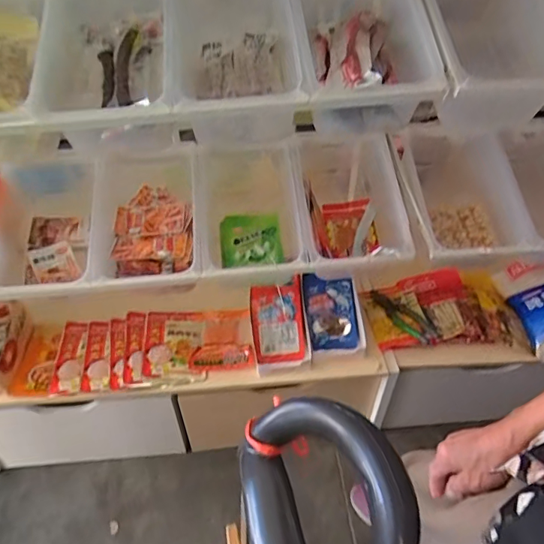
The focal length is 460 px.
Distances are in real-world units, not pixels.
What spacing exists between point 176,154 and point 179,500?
2.693ft

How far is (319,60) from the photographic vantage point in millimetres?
795

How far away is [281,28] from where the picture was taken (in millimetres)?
831

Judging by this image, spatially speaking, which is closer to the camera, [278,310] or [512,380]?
[278,310]

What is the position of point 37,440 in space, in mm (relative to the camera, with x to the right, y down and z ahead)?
(-564, 405, 1094)

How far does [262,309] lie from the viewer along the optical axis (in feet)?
3.443

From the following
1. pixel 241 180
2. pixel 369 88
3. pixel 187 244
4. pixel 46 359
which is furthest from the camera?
pixel 241 180

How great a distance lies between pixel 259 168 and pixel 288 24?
1.365 feet

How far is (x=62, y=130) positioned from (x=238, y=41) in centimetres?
34.9

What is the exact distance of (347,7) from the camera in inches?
36.09

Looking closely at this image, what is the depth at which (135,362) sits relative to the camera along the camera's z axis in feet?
3.287

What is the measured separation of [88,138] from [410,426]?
41.17 inches

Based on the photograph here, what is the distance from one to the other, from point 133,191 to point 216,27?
37.5 centimetres

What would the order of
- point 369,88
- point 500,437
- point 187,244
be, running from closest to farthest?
point 500,437, point 369,88, point 187,244

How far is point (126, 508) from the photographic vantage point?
110.4cm

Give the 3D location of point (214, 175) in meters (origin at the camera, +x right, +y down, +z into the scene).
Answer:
(-0.130, -0.215, 1.031)

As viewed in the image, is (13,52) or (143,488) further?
(143,488)

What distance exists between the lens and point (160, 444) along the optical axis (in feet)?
3.859

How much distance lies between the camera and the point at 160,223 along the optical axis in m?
0.926

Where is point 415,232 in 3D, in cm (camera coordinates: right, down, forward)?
(29.2, -8.1, 94.3)

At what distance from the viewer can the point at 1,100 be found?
653mm

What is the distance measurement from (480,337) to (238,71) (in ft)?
2.586

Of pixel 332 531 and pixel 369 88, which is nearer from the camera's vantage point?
pixel 369 88
